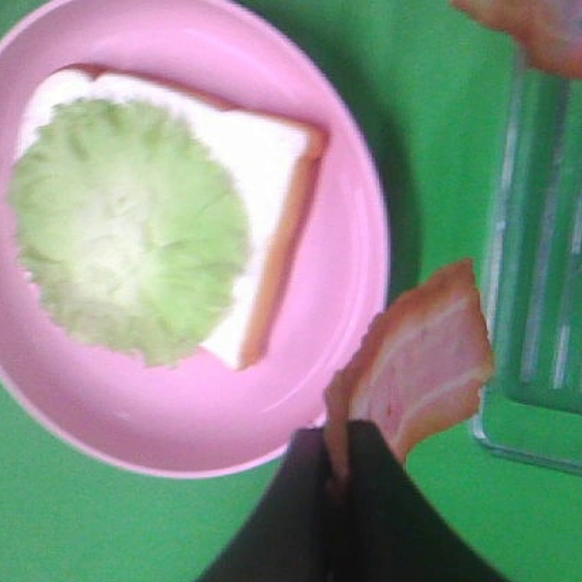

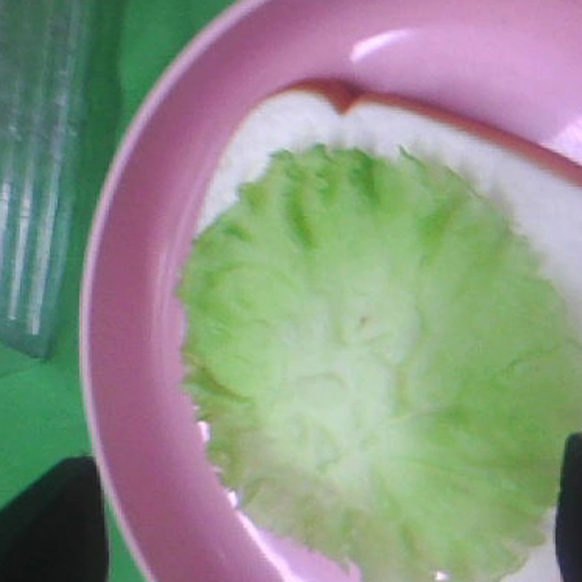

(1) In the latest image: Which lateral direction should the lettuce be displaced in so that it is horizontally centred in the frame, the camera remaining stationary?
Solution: left
